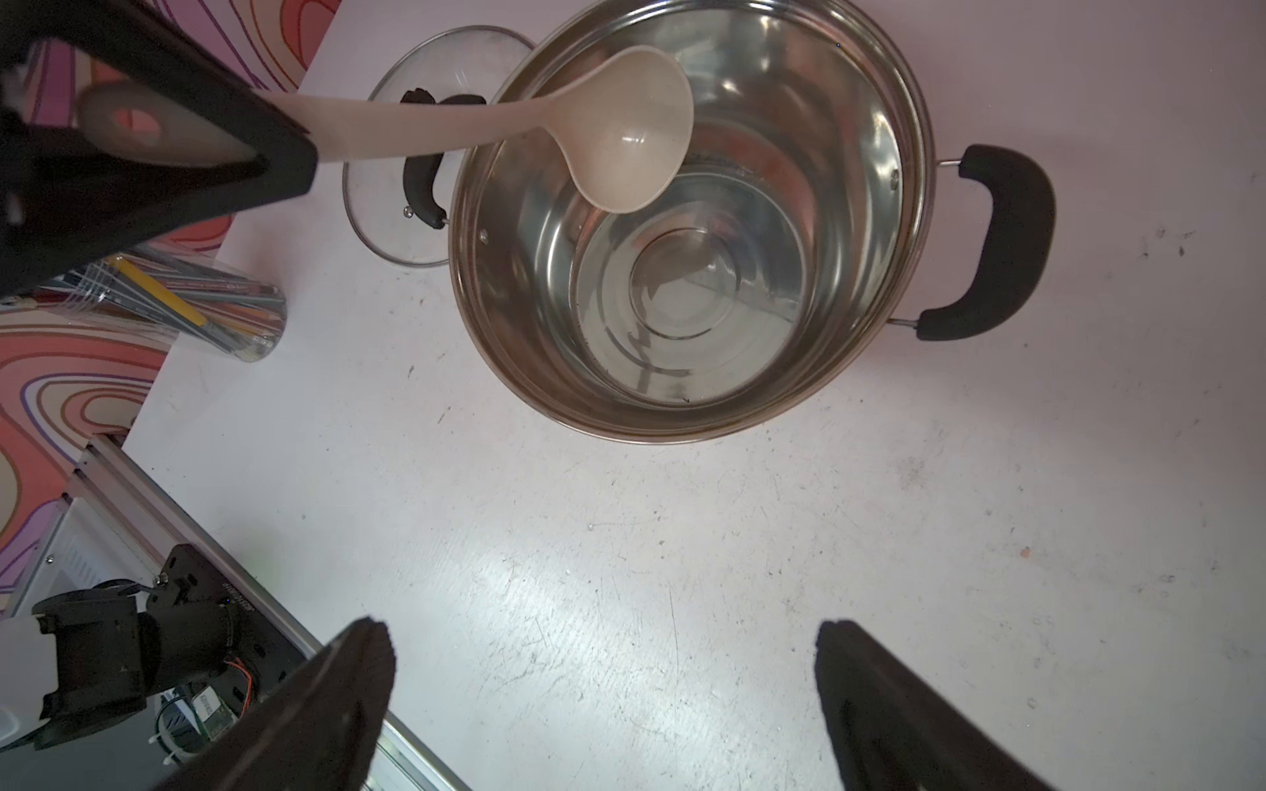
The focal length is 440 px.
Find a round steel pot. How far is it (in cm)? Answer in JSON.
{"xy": [661, 322], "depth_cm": 35.9}
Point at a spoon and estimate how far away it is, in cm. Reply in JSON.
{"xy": [617, 119], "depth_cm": 28.4}
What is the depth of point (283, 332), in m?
0.47
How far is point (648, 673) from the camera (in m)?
0.32
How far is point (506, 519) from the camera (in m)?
0.37
